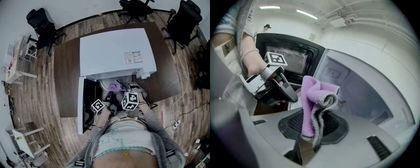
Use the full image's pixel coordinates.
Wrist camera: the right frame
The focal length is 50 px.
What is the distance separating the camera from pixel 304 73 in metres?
0.271

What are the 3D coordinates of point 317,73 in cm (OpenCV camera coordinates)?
(1.0, -5.4, 26.8)

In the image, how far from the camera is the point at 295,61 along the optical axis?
0.743 feet

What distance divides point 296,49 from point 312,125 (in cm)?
27.0

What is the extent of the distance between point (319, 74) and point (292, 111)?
0.758 ft

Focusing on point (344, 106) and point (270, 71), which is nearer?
point (270, 71)

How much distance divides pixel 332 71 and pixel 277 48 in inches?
13.27

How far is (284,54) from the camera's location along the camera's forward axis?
0.197 metres

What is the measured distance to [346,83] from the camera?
0.365 meters

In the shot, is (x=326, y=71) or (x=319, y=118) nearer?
(x=319, y=118)

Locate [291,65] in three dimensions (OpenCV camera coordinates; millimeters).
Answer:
(-124, -91, 237)

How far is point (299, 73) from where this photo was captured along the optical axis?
0.268 metres

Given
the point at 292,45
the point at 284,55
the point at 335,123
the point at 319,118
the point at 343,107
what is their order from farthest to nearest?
the point at 343,107 → the point at 284,55 → the point at 292,45 → the point at 319,118 → the point at 335,123

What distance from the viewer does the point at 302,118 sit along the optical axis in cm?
8.8

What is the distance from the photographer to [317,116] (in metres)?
0.084

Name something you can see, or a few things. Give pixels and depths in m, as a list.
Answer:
- purple cloth [314, 98]: 0.075 m

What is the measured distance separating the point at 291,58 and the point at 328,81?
281 mm

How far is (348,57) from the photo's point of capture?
0.113 metres
